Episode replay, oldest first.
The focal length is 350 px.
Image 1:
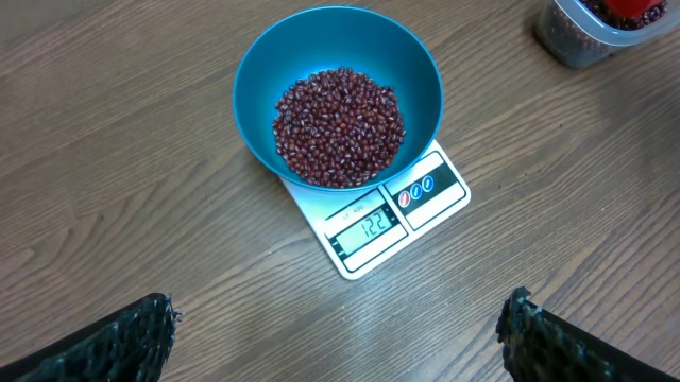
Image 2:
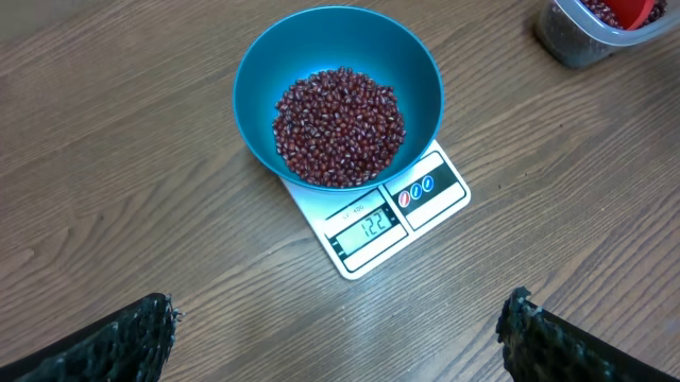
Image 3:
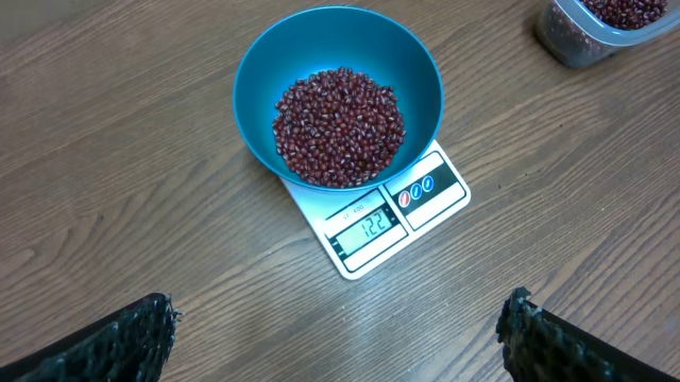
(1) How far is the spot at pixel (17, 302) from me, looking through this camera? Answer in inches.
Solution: about 13 inches
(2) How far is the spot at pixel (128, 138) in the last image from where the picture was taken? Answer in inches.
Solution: about 15 inches
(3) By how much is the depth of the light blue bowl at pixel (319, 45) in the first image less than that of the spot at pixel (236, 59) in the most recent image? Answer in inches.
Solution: 3 inches
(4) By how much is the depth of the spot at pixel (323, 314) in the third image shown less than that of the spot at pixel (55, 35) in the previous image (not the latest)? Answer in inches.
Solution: 3 inches
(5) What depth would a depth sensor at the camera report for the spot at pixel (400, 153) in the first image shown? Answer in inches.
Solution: about 13 inches
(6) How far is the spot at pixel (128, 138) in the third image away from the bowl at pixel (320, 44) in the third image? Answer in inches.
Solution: about 9 inches
